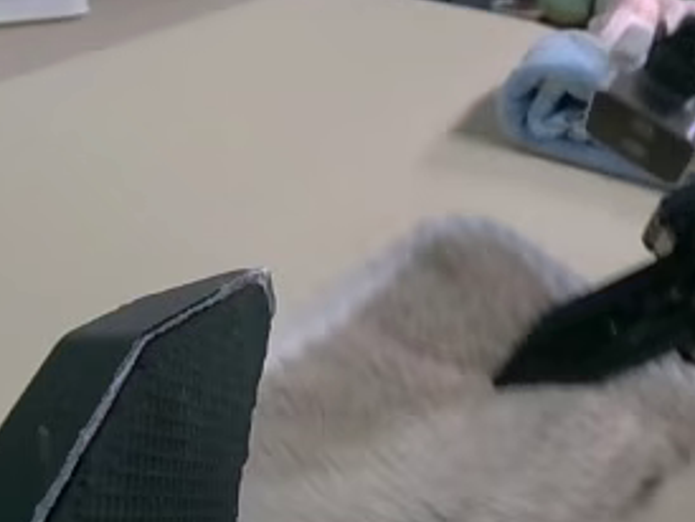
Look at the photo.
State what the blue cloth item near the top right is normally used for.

Drying or wiping things

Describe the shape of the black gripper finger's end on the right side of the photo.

Pointed, tapering to a tip

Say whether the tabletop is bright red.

No, it isn't.

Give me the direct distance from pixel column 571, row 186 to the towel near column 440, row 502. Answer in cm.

29.8 cm

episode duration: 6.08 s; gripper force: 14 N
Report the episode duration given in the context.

6.08 s

